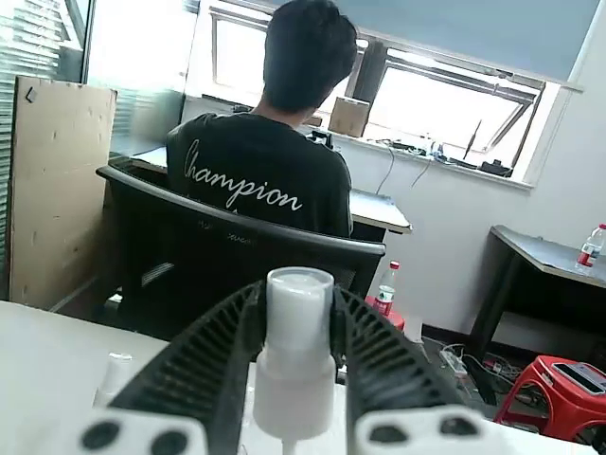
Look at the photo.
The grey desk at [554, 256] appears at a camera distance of 1.67 m.
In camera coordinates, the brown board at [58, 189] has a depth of 1.12 m.
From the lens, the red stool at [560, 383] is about 1.34 m away.
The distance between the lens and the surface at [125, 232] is 0.72 m.
